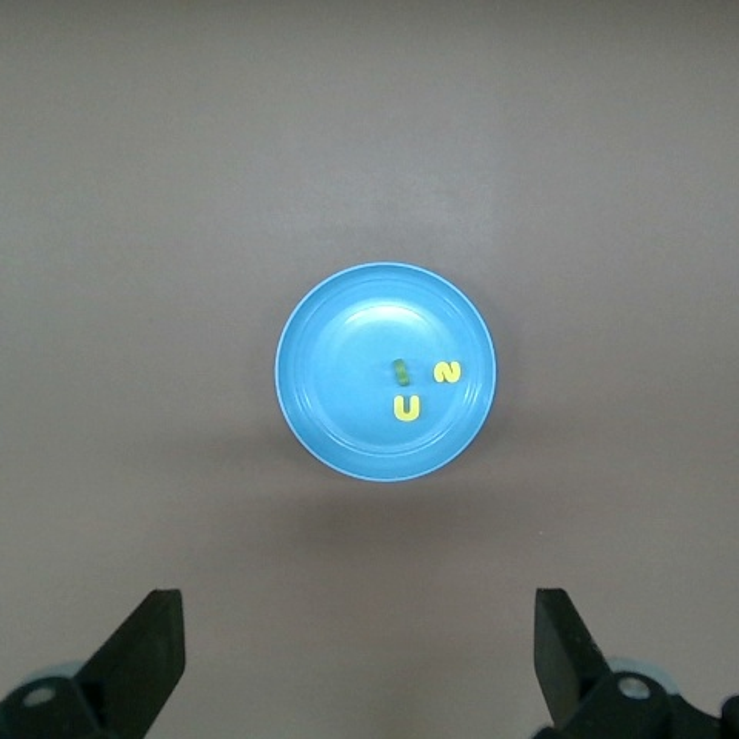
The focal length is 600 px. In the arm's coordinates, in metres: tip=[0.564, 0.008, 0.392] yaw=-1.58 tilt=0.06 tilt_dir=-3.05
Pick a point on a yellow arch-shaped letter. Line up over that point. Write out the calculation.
Yellow arch-shaped letter: pixel (413, 414)
Where the gripper would land: (385, 382)
Gap right in the picture ≈ 0.025 m
Gap up in the picture ≈ -0.031 m
Picture right, in the arm's axes = (cos(yaw), sin(yaw)) = (cos(-1.58), sin(-1.58)) = (-0.009, -1.000)
Picture up, in the arm's axes = (-sin(yaw), cos(yaw)) = (1.000, -0.009)
Move = gap right * picture right + gap up * picture up = 0.025 * (-0.009, -1.000) + (-0.031) * (1.000, -0.009) = (-0.031, -0.025) m
Target = tip + move = (0.564, 0.008) + (-0.031, -0.025) = (0.533, -0.017) m
Distance to move = sqrt((-0.031)^2 + (-0.025)^2) = 0.040 m
Lined up before moving (within 0.02 m)? 0.040 >= 0.02, so no
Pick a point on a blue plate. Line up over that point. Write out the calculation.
Blue plate: pixel (385, 365)
Where the gripper would land: (385, 382)
Gap right in the picture ≈ 0.001 m
Gap up in the picture ≈ 0.016 m
Picture right, in the arm's axes = (cos(yaw), sin(yaw)) = (cos(-1.58), sin(-1.58)) = (-0.009, -1.000)
Picture up, in the arm's axes = (-sin(yaw), cos(yaw)) = (1.000, -0.009)
Move = gap right * picture right + gap up * picture up = 0.001 * (-0.009, -1.000) + 0.016 * (1.000, -0.009) = (0.016, -0.001) m
Target = tip + move = (0.564, 0.008) + (0.016, -0.001) = (0.580, 0.007) m
Distance to move = sqrt(0.016^2 + (-0.001)^2) = 0.016 m
Lined up before moving (within 0.02 m)? 0.016 < 0.02, so yes
